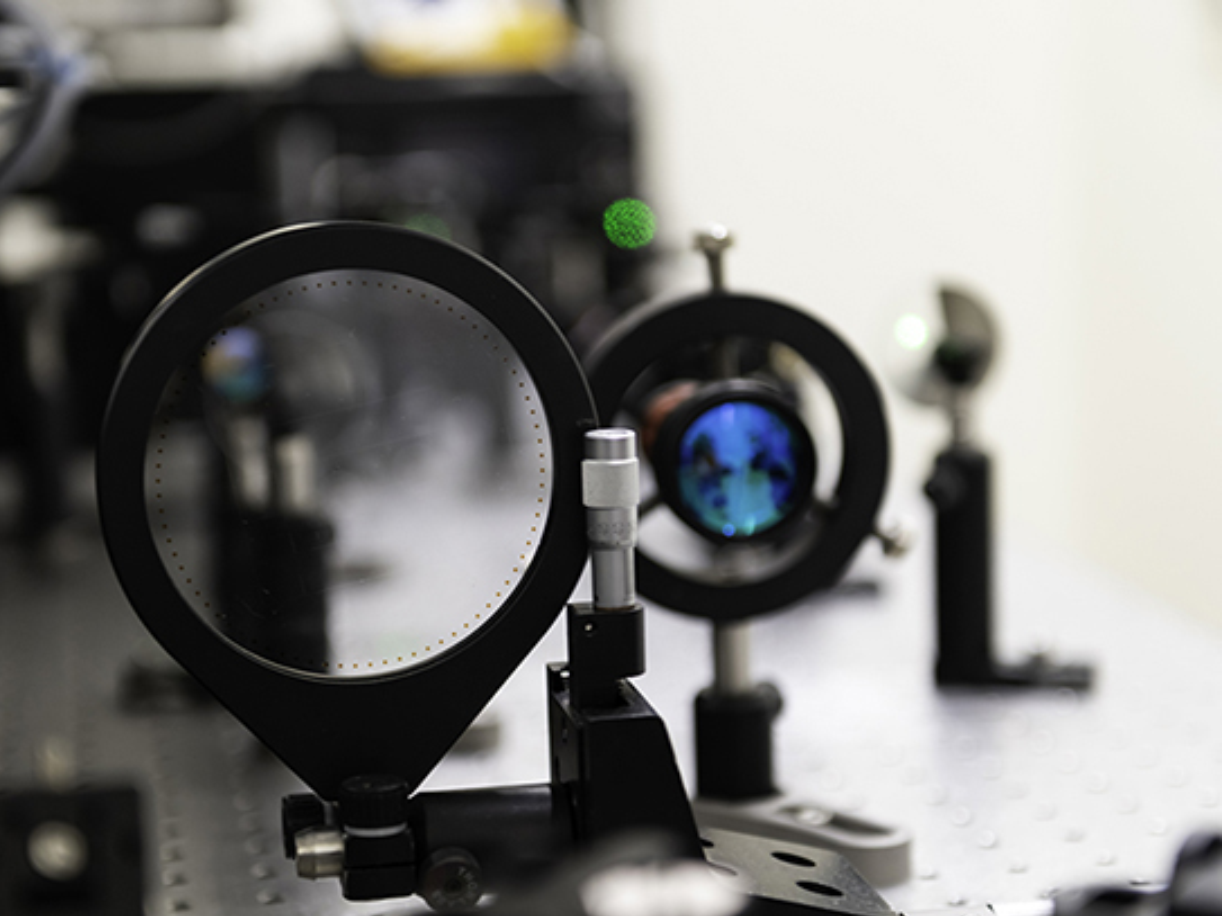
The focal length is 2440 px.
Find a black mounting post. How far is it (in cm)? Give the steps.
Pixel: (975, 581)
Edges: (944, 451), (1000, 685)
Apparent size = √((1000 - 944)² + (685 - 451)²) = 241 px
Actual size ≈ 8.8 cm
Distance from the camera = focal length · actual size / apparent size = 2440 · 8.8 / 241 = 89.1 cm
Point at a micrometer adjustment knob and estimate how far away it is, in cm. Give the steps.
Pixel: (613, 514)
Edges: (608, 428), (615, 608)
Apparent size = √((615 - 608)² + (608 - 428)²) = 180 px
Actual size ≈ 4.5 cm
Distance from the camera = focal length · actual size / apparent size = 2440 · 4.5 / 180 = 61.0 cm
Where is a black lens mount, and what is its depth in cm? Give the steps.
Pixel: (282, 692)
Edges: (318, 223), (367, 768)
Apparent size = √((367 - 318)² + (768 - 223)²) = 547 px
Actual size ≈ 13.8 cm
Distance from the camera = focal length · actual size / apparent size = 2440 · 13.8 / 547 = 61.6 cm
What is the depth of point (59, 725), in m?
0.911
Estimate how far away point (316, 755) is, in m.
0.620
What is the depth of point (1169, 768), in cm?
78.5
